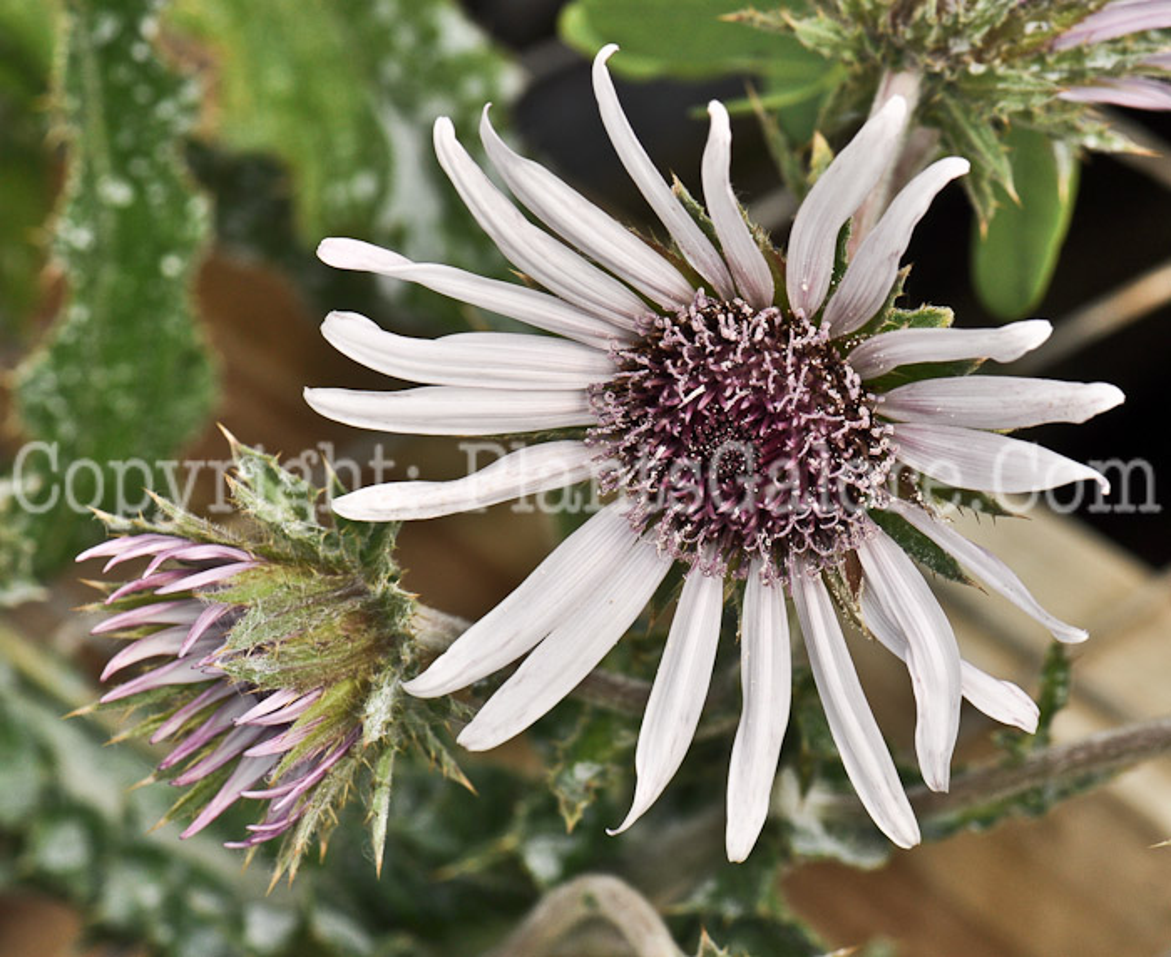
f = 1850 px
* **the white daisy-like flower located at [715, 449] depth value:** 16.8 cm
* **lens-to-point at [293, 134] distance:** 23.4 cm
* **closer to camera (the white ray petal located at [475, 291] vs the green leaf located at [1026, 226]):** the white ray petal
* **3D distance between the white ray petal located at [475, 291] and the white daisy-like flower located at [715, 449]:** 2.9 cm
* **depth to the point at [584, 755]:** 16.3 cm
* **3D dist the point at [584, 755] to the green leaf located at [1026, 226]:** 7.3 cm
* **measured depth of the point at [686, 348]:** 16.5 cm
